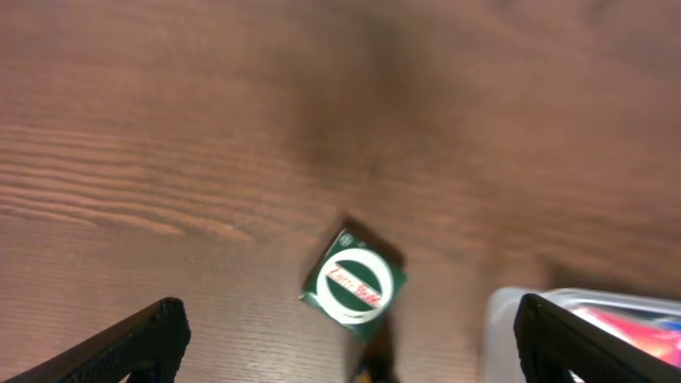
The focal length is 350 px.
How wide is the green Zam-Buk tin box from the gripper's point of view?
1. 3.2 cm
2. 1.6 cm
3. 0.8 cm
4. 6.1 cm
4
What's the depth of the green Zam-Buk tin box in this frame?
1. 86.8 cm
2. 47.4 cm
3. 14.1 cm
4. 25.9 cm
4
